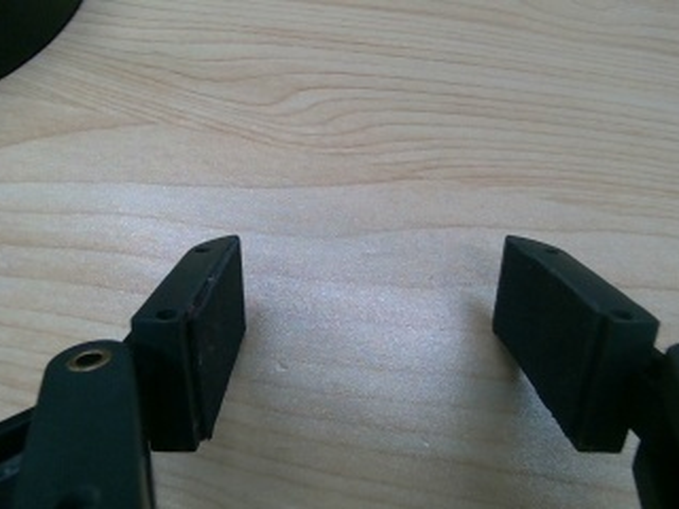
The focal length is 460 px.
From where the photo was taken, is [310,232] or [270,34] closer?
[310,232]

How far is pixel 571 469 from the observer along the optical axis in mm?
94

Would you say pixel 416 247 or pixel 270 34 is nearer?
pixel 416 247

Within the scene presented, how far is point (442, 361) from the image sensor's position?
0.341 ft

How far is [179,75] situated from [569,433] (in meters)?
0.144

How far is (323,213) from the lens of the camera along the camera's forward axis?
122mm

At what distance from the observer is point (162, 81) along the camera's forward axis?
0.146m

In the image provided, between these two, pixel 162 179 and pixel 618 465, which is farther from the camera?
pixel 162 179

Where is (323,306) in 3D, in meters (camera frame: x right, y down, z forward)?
(-0.004, 0.012, 0.110)

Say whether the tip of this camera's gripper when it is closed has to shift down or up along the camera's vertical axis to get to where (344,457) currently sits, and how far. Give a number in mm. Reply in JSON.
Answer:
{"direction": "down", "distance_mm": 35}

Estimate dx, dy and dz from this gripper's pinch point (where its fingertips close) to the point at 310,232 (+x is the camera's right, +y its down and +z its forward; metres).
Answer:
(-0.014, -0.012, 0.007)

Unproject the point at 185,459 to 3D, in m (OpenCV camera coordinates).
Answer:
(-0.031, 0.042, 0.093)

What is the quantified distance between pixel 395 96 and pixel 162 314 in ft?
0.349

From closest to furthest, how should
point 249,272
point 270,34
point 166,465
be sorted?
point 166,465, point 249,272, point 270,34

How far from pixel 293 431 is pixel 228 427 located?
1.4 cm

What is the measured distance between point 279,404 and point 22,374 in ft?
0.189

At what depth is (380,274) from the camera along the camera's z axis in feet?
0.374

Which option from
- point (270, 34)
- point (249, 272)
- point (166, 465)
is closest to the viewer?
point (166, 465)

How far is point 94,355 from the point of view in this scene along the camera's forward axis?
0.063 m

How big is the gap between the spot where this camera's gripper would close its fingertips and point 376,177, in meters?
0.032

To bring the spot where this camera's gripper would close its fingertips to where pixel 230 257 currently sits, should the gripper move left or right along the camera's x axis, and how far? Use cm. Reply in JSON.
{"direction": "left", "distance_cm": 2.7}

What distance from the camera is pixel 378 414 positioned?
0.098 m

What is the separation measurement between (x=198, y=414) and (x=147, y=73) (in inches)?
4.78

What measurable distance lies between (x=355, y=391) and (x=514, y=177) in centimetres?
7.5

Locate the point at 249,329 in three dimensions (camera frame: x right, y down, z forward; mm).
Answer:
(-21, 17, 107)

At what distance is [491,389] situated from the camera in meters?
0.101

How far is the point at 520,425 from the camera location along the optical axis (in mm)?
98
